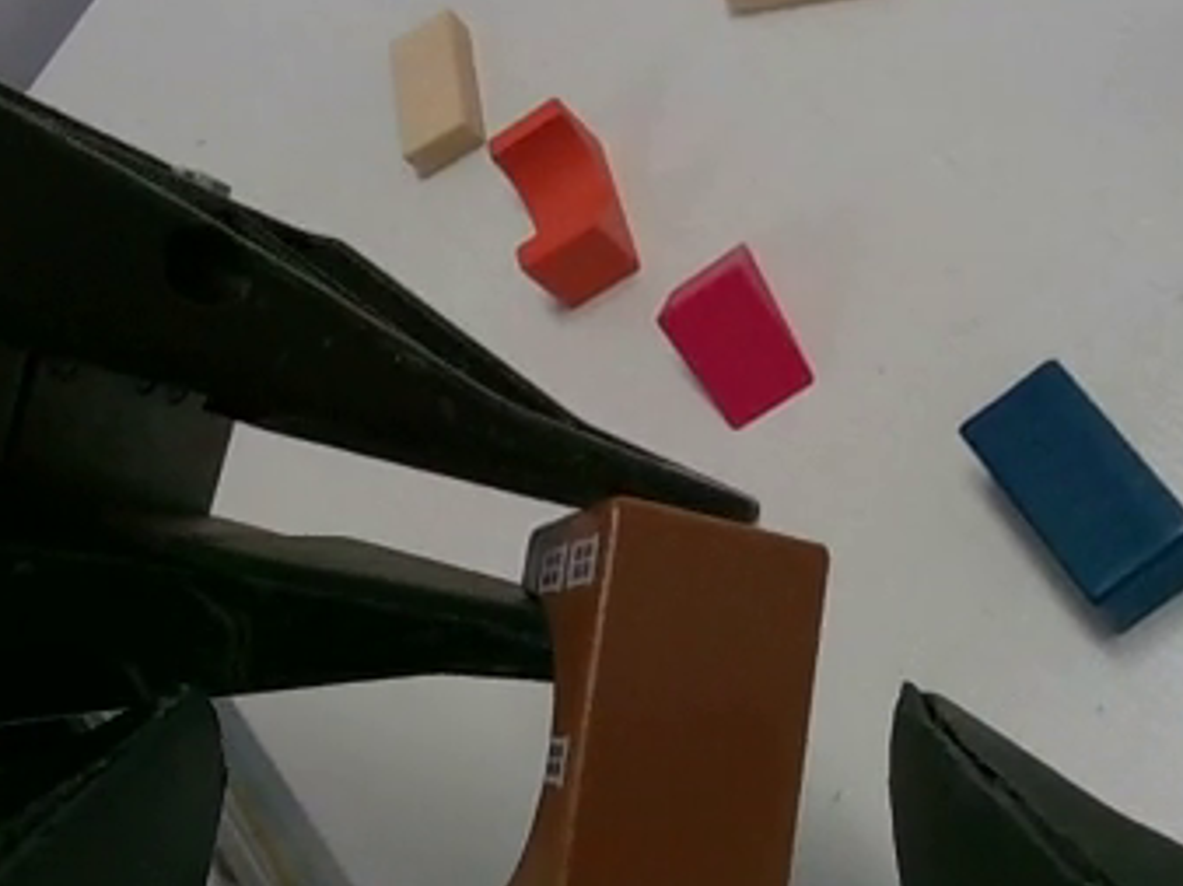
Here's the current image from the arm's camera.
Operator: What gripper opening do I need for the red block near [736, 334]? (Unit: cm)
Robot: Approximately 3.2cm.
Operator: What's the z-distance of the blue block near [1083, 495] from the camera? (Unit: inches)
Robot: Approximately 12.8in.
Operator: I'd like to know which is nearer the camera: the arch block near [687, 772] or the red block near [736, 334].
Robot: The arch block.
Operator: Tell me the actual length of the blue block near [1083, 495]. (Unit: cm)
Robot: Approximately 6.4cm.
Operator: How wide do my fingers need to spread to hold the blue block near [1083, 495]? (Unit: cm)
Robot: Approximately 3.0cm.
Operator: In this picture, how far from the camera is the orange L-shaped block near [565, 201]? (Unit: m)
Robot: Approximately 0.462m.
